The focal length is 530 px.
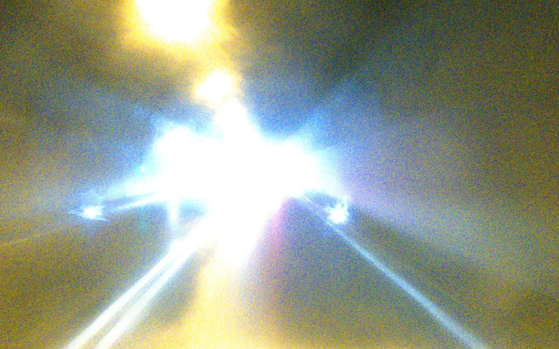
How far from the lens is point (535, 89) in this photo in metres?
7.06

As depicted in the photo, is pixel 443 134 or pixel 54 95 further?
pixel 54 95

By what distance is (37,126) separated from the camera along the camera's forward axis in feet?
50.7

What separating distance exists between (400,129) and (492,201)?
18.7 feet

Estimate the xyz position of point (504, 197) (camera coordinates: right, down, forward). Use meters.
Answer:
(3.33, 0.33, 7.81)

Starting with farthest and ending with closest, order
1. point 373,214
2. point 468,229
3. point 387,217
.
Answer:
point 373,214
point 387,217
point 468,229

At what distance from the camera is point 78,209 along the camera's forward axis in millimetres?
18314

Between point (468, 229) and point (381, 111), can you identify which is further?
point (381, 111)

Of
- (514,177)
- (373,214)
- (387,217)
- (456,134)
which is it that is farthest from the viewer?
(373,214)

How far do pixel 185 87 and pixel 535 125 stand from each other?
65.9 feet

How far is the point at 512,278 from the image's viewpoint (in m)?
6.98

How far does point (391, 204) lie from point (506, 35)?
7490 millimetres

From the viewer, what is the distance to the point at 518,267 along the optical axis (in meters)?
7.14

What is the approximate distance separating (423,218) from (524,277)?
4.76 metres

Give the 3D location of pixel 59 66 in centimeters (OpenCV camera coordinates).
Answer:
(-677, -316, 1608)

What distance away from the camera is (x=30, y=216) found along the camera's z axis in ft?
49.5

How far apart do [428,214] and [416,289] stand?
426 cm

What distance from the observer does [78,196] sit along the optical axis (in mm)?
18963

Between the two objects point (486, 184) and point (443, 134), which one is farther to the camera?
point (443, 134)

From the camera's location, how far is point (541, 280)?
21.7ft

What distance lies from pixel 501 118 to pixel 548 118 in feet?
5.05

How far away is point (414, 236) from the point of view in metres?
11.6

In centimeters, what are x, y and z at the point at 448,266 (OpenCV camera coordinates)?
(254, 132, 794)
